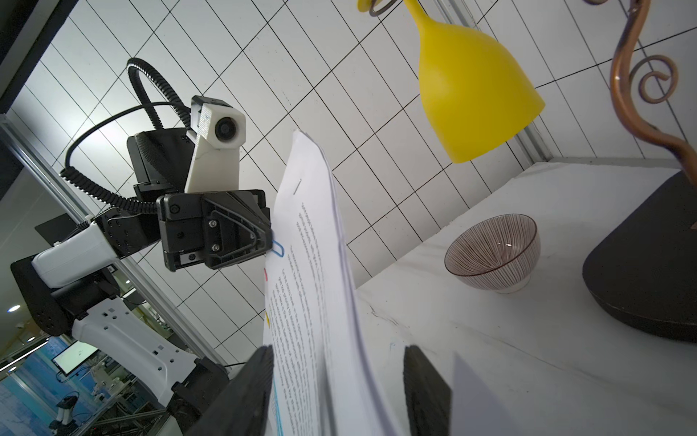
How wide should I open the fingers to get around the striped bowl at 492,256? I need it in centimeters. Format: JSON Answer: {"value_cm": 11}
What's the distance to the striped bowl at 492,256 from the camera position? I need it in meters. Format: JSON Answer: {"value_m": 0.35}
